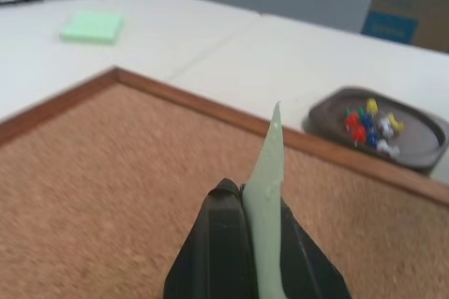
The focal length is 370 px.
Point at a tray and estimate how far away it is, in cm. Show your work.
Position in the image: (428, 129)
Edges: (317, 103), (446, 150)
Apparent size = √((446 − 317)² + (150 − 103)²) = 137 px
Real size ≈ 9.2 cm
Depth = focal length × real size ÷ apparent size = 370 × 9.2 ÷ 137 = 24.8 cm
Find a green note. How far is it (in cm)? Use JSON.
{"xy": [271, 162], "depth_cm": 7.8}
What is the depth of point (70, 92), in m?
0.254
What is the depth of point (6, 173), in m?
0.186
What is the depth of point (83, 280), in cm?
14.2
